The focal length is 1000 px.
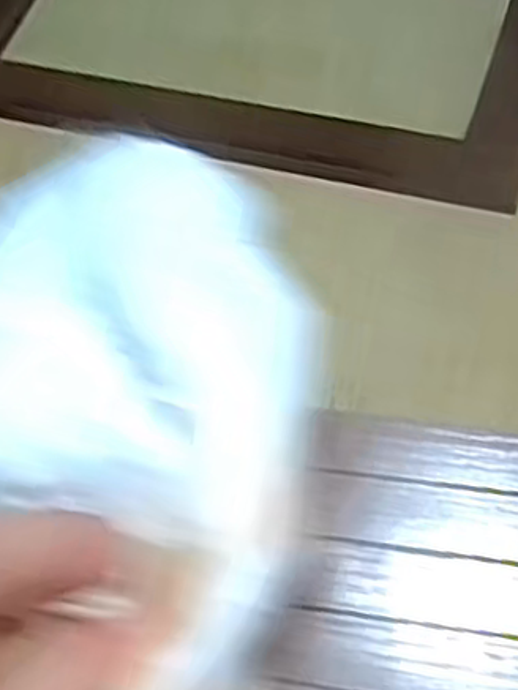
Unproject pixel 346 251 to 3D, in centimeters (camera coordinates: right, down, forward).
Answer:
(6.0, -6.3, 67.3)

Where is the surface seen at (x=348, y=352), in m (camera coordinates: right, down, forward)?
(0.058, 0.005, 0.642)

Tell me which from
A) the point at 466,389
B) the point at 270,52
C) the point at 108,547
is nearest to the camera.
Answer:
the point at 108,547

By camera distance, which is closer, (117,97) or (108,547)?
(108,547)

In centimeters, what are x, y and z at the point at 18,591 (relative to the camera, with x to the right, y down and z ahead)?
(-4.3, 4.5, 18.8)

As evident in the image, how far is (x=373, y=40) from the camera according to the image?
75.6cm

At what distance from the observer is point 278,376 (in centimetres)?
20.8

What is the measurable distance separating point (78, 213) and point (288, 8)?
586 mm

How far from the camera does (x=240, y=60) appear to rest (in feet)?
2.541

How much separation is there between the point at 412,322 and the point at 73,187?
419mm

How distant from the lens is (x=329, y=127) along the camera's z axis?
28.76 inches

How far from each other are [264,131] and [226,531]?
22.46 inches

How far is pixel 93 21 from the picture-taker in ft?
2.717

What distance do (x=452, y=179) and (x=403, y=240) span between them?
0.062 meters

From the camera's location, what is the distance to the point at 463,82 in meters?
0.725

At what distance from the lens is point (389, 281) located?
66.5 cm

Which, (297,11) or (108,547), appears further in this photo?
(297,11)

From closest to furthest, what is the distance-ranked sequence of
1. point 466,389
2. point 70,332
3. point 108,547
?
1. point 108,547
2. point 70,332
3. point 466,389

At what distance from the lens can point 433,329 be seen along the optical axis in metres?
0.648

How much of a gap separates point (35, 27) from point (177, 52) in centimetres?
12.4

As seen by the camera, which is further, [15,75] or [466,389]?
[15,75]

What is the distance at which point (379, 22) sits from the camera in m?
0.762

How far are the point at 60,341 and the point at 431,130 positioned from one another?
52.9 centimetres
